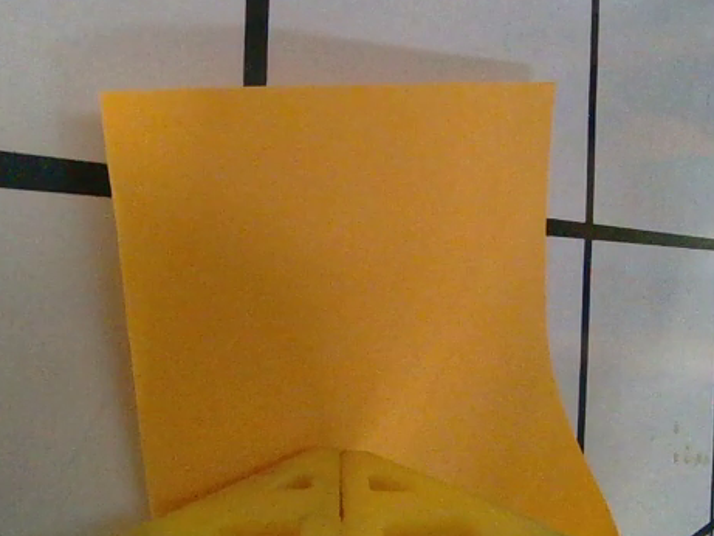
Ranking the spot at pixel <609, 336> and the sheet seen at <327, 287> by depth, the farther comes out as the spot at pixel <609, 336>.
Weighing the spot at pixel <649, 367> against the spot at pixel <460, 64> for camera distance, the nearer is the spot at pixel <460, 64>.
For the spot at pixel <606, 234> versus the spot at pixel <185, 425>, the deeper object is the spot at pixel <606, 234>.
